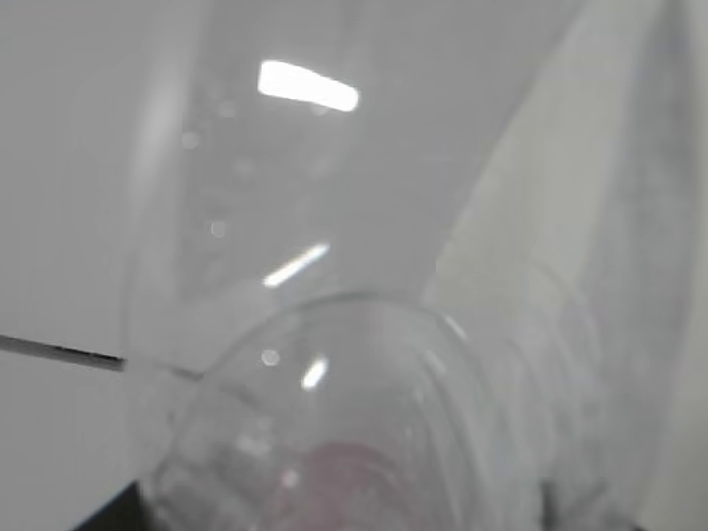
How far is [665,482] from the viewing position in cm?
26.1

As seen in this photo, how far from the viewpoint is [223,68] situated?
339 mm

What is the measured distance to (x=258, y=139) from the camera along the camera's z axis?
13.07 inches

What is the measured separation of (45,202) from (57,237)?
0.72 inches

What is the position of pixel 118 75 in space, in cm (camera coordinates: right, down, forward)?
(-12.1, -9.8, 33.6)

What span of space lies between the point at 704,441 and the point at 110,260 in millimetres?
284

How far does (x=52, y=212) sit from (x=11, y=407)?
104 mm

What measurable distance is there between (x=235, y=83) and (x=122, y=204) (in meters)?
0.086

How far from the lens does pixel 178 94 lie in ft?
1.117

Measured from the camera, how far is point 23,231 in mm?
333

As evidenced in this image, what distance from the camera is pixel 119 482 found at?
356mm

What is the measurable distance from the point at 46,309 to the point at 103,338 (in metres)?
0.032

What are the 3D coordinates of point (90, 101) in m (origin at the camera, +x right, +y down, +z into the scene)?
(-0.135, -0.084, 0.335)

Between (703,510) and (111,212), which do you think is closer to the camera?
(703,510)

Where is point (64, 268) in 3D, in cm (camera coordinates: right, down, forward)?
(-15.0, 0.2, 33.9)

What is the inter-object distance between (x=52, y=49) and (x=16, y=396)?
179 millimetres

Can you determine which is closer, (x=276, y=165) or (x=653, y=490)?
(x=653, y=490)

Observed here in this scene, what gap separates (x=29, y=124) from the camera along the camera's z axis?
0.331 m

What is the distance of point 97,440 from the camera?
1.152 feet

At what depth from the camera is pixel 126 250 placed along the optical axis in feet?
1.113

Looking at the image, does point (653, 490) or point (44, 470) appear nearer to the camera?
point (653, 490)
